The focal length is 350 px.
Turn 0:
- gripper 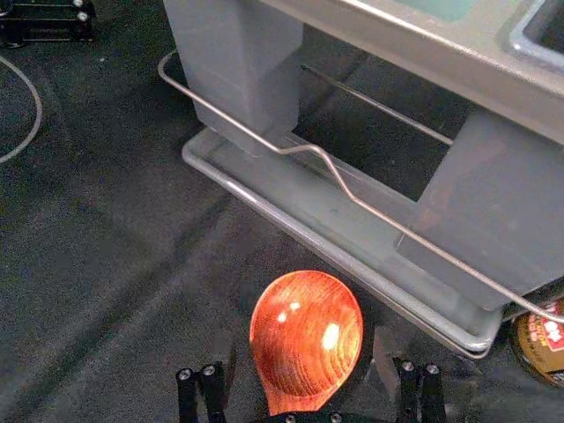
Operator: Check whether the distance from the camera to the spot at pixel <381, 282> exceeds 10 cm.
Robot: yes
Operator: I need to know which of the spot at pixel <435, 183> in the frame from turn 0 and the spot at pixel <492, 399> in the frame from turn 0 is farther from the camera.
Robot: the spot at pixel <492, 399> in the frame from turn 0
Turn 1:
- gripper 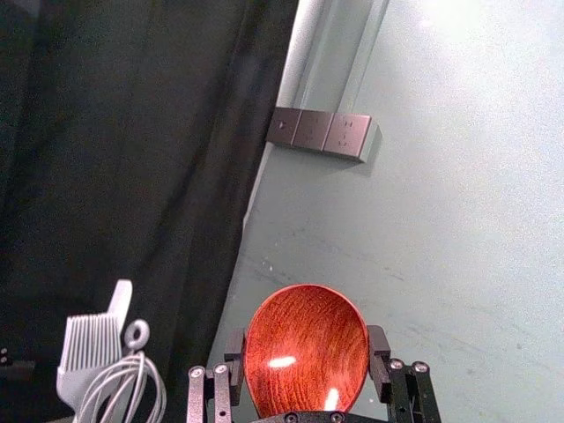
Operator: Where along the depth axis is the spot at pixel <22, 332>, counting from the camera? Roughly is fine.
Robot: ~64 cm
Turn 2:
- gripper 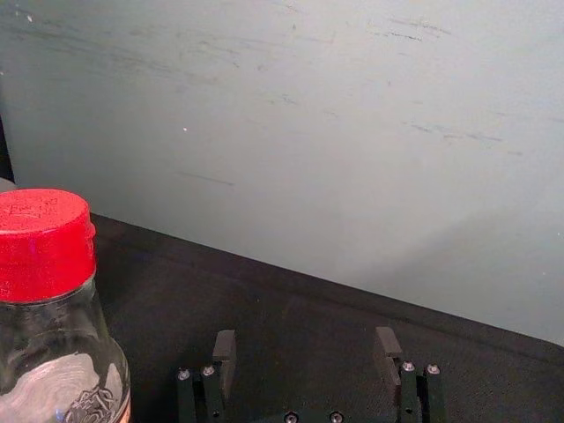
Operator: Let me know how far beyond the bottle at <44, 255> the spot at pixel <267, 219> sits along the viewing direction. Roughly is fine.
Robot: ~61 cm
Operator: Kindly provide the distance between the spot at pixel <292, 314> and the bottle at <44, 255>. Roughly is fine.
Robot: ~26 cm
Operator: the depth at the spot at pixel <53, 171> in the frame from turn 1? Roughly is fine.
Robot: ~66 cm
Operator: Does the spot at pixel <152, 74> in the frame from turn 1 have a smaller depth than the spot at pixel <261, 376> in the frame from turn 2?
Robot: no
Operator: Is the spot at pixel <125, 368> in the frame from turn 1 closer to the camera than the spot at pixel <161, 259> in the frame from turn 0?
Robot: yes
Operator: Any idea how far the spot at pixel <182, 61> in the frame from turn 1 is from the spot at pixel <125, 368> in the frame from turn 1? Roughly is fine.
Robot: ~69 cm
